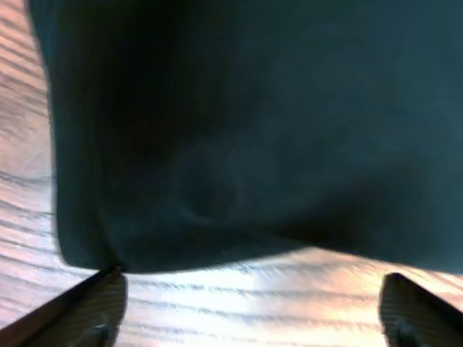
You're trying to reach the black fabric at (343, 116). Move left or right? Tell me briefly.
Right.
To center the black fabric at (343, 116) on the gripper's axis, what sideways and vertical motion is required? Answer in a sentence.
Move the gripper 27 millimetres right and 43 millimetres up.
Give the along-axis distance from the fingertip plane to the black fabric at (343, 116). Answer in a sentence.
It's 24 millimetres.
